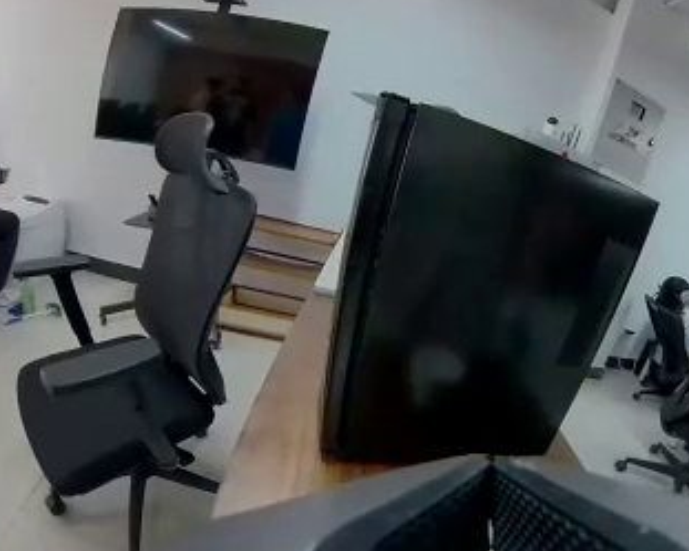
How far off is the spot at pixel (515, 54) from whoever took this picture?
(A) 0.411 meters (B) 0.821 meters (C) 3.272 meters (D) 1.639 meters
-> D
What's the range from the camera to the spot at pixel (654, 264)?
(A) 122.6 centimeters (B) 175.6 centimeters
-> B
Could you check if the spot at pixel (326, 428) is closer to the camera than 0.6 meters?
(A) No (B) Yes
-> B
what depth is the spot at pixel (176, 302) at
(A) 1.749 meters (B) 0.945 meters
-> B
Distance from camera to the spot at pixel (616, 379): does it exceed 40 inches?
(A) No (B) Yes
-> B
